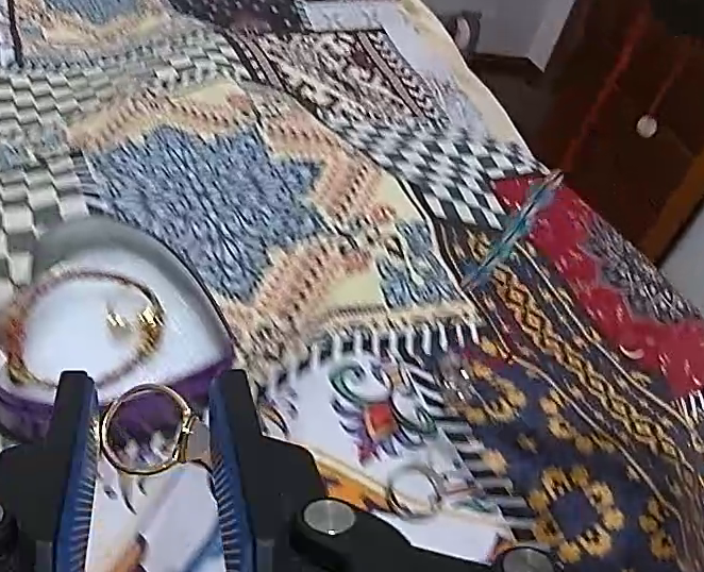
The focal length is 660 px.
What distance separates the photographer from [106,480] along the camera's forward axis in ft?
0.759

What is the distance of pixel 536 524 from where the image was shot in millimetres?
234

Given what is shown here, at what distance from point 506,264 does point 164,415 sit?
22.5cm

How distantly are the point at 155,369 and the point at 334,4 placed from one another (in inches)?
22.17

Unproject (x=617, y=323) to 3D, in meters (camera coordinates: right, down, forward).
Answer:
(0.169, 0.026, 0.387)

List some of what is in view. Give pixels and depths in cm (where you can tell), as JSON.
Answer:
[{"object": "red-gold bracelet", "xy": [50, 336]}, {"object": "cord", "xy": [588, 122]}, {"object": "patchwork bedspread", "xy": [263, 139], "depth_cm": 38.9}, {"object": "gold ring", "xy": [148, 432]}, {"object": "purple heart-shaped box", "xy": [114, 331], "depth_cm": 24.9}]

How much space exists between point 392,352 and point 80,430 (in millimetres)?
198

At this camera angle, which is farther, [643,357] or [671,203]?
[671,203]

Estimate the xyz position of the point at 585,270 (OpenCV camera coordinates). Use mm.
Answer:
(156, -7, 414)

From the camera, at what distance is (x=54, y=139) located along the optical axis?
37.5 cm

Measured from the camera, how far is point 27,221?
0.293 metres

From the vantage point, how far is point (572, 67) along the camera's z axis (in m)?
2.112

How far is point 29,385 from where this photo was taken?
22.0 centimetres

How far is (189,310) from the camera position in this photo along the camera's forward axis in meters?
0.261

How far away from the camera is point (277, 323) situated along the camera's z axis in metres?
0.296

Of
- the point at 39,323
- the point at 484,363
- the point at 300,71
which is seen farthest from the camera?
the point at 300,71

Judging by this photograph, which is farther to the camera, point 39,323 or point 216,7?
point 216,7

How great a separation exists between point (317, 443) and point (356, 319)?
0.069m
